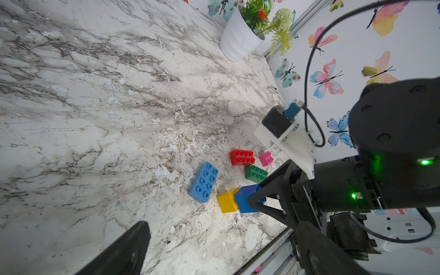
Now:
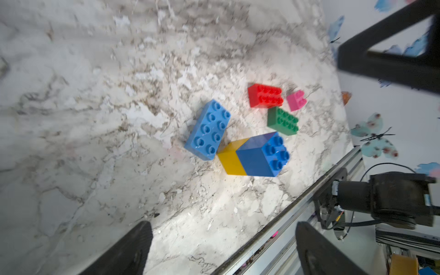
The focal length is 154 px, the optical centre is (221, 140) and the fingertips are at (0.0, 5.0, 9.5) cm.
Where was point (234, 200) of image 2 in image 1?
[222, 235]
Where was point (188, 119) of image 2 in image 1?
[190, 175]
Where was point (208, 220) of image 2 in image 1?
[203, 250]
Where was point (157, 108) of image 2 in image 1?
[172, 168]
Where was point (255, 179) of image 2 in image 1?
[238, 219]
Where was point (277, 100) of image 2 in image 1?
[251, 159]
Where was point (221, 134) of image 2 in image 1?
[212, 184]
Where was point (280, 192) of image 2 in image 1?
[259, 231]
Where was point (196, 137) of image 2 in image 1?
[196, 186]
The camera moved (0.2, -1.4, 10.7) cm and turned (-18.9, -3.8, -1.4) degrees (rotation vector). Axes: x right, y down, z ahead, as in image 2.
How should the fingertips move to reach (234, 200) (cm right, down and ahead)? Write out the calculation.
Same point in image 1: (222, 235)
Lens distortion: small, but non-square pixels can throw off triangulation
Depth by eye ~ 21.2 cm
Right of the camera ~ 1.7 cm
Down from the camera ~ 7.7 cm
Offset = (right, down, depth) - fingertips = (1.7, 7.7, 21.2) - (0.0, 5.0, 9.5) = (1.7, 2.7, 11.7) cm
Between the fingers? no
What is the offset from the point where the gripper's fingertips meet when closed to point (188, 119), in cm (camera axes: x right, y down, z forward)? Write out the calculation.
Same point in image 1: (190, 175)
Lens distortion: small
Without the rotation = (190, 175) rotated by (18.9, 3.8, 1.4) degrees = (201, 123)
Disparity in x = 201 - 188 = 13 px
Pixels from centre = 201 - 221 = -20 px
Depth = (focal length * move right - pixels from centre * move ahead) / disparity = (154 * 0.2 - (-20) * 10.7) / 13 = (30.8 - (-214)) / 13 = 244.8 / 13 = 18.8 cm
Right of the camera ~ -4.1 cm
Down from the camera ~ -2.4 cm
Offset = (right, down, depth) - fingertips = (-4.1, -2.4, 18.8) - (0.0, 5.0, 9.5) = (-4.1, -7.4, 9.3) cm
Between the fingers? no
